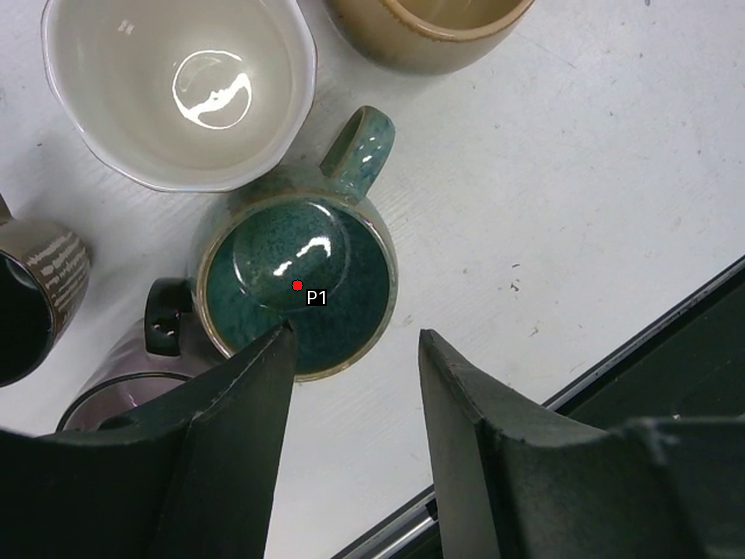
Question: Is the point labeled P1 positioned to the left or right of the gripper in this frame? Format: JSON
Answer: {"result": "left"}

